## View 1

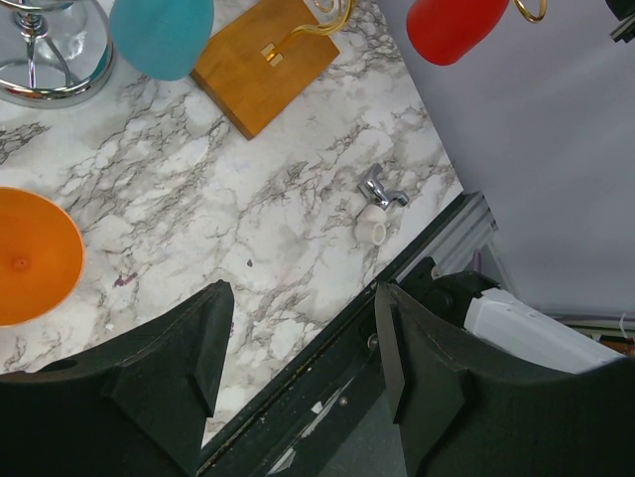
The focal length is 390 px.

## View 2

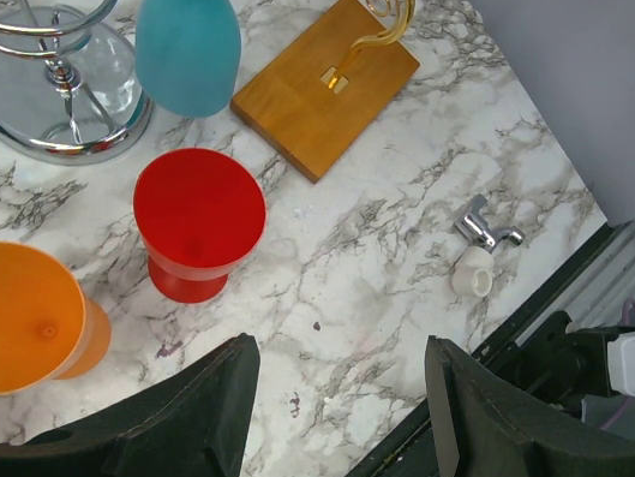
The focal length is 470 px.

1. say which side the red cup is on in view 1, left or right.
Right
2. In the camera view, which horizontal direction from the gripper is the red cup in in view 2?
Left
